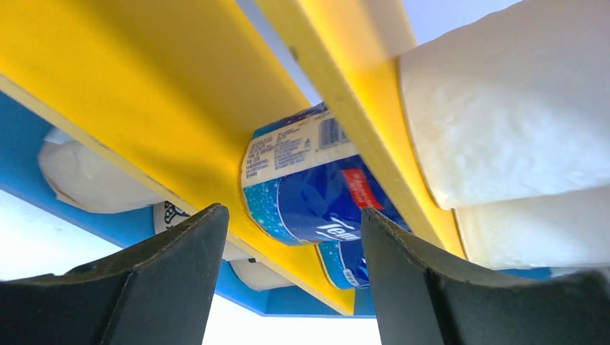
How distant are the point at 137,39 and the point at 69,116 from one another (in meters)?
0.071

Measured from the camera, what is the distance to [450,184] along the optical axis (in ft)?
0.566

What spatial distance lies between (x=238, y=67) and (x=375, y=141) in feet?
0.620

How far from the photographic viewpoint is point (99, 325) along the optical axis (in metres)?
0.059

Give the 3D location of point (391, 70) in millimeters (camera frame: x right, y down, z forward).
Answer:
(49, -59, 173)

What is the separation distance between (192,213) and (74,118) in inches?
3.42

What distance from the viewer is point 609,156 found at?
0.139 m

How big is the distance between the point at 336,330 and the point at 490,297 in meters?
0.593

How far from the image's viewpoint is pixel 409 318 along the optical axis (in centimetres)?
8.1

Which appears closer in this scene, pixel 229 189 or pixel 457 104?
pixel 457 104

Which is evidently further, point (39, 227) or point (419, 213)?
point (39, 227)

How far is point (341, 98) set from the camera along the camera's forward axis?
0.113 metres

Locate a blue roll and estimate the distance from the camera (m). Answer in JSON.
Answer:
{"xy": [316, 194], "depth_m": 0.208}

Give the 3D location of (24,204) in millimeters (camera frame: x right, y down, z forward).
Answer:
(-219, 22, 241)

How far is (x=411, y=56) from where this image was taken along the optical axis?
18.6 centimetres

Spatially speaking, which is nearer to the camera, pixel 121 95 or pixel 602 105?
pixel 602 105

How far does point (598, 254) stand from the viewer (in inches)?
8.50

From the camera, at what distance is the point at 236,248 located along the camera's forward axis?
0.278m
